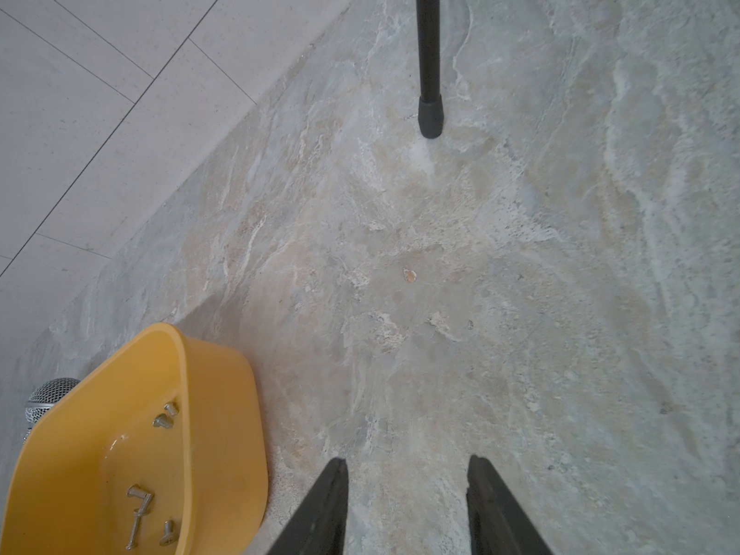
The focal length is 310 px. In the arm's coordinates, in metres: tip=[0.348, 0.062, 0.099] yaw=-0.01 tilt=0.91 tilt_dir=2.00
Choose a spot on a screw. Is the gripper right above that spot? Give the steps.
Screw: at (169, 534)
Spot straight below the gripper: (486, 445)
Offset right in the picture ≈ -0.261 m
Offset up in the picture ≈ -0.074 m
Picture right, in the arm's axes = (cos(yaw), sin(yaw)) = (cos(-0.01), sin(-0.01)) = (1.000, -0.010)
Picture up, in the arm's axes = (-sin(yaw), cos(yaw)) = (0.010, 1.000)
Move = offset right * picture right + offset up * picture up = -0.261 * (1.000, -0.010) + (-0.074) * (0.010, 1.000) = (-0.262, -0.071) m
Target = tip + move = (0.348, 0.062) + (-0.262, -0.071) = (0.086, -0.009) m
Distance to move = sqrt((-0.262)^2 + (-0.071)^2) = 0.271 m
Lined up (within 0.02 m)? 0.271 >= 0.02, so no
